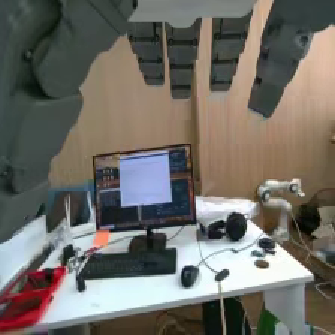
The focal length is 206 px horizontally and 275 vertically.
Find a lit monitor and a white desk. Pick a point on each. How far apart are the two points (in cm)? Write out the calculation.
Lit monitor: pixel (147, 183), depth: about 109.6 cm
White desk: pixel (178, 300), depth: about 73.6 cm
Difference in the image plane: about 33.3 cm
Depth difference = 109.6 - 73.6 = 36.0 cm
Total distance = sqrt(difference in the image plane^2 + depth difference^2) = sqrt(33.3^2 + 36.0^2) = 49.0 cm
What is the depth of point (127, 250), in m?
1.079
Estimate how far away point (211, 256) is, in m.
0.957
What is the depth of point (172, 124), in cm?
270.7
